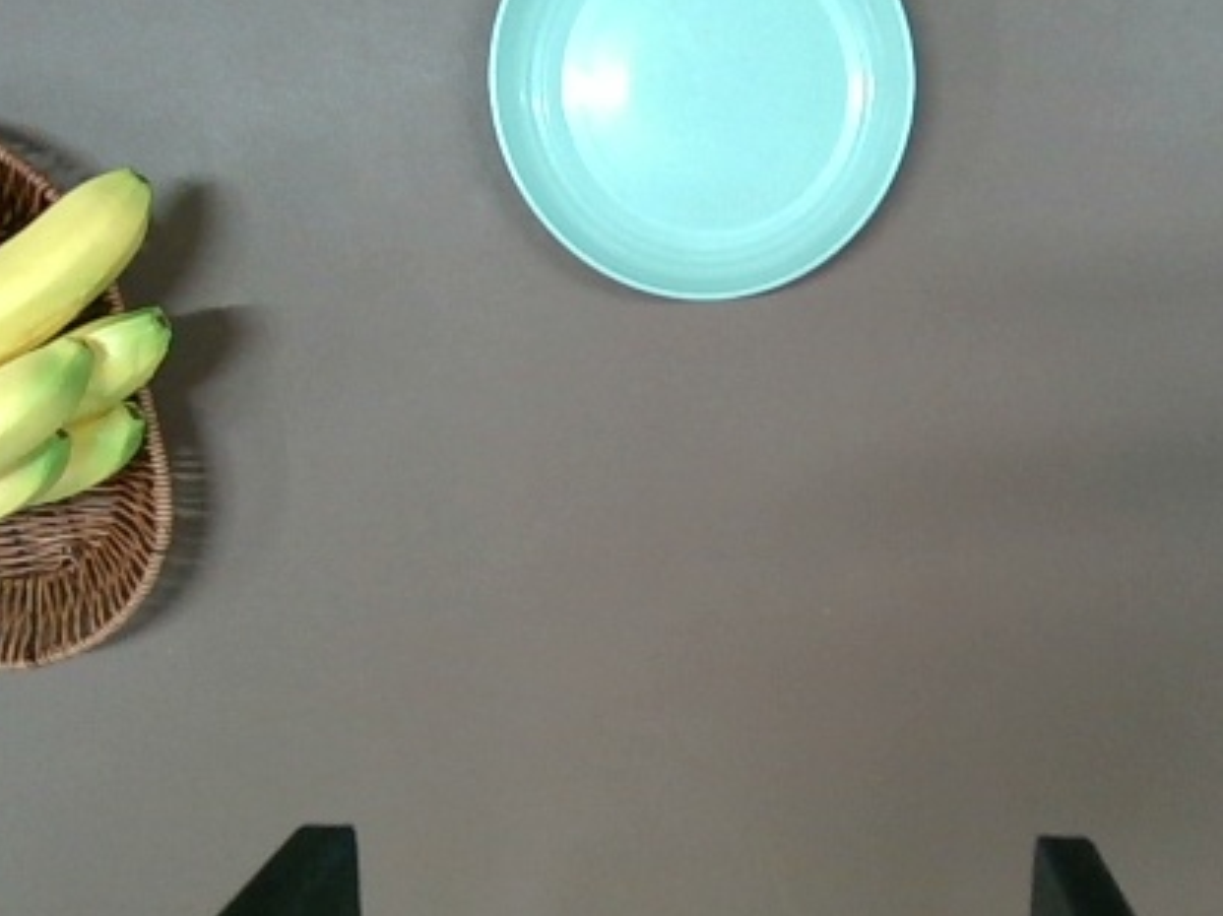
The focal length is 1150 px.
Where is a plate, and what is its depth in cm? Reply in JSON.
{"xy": [704, 63], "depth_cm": 55.1}
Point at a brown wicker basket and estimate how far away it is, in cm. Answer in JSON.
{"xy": [28, 589], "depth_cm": 60.0}
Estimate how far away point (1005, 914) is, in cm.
68.9
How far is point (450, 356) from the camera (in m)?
0.588
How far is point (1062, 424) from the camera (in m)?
0.610
